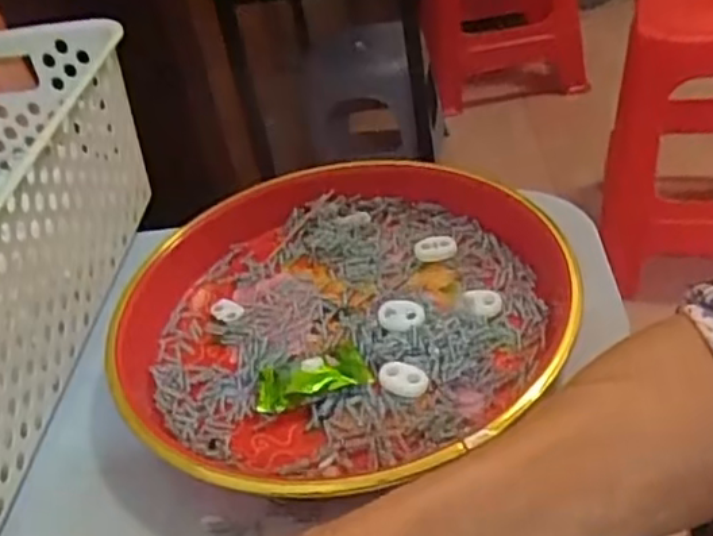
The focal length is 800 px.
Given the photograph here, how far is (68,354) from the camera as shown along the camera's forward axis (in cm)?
40.1

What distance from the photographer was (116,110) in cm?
46.6

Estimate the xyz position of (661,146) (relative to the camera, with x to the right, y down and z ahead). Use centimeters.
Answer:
(60.6, -24.2, 157.7)

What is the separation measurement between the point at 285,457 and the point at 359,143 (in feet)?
7.156

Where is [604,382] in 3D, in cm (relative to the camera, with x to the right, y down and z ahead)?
(8.7, 4.0, 28.0)

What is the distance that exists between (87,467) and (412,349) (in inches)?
6.21

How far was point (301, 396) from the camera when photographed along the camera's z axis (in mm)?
357

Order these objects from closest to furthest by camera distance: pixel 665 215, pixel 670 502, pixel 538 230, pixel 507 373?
pixel 670 502
pixel 507 373
pixel 538 230
pixel 665 215

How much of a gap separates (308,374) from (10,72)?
303mm

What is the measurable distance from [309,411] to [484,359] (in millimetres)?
82

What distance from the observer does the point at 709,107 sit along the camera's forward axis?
1534mm

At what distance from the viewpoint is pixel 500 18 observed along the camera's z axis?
261.5cm

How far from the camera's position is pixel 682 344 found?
29.0cm

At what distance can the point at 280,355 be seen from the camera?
1.267 ft

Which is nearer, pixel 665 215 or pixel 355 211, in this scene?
pixel 355 211

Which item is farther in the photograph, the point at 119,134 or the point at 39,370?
the point at 119,134

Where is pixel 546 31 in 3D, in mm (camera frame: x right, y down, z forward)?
(565, -703, 2361)

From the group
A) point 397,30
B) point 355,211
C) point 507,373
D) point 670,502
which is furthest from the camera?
point 397,30

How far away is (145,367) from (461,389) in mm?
154

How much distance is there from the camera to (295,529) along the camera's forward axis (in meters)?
0.322

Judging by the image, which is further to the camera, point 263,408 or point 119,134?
point 119,134

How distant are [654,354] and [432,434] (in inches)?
3.83

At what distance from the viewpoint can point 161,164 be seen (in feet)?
5.585
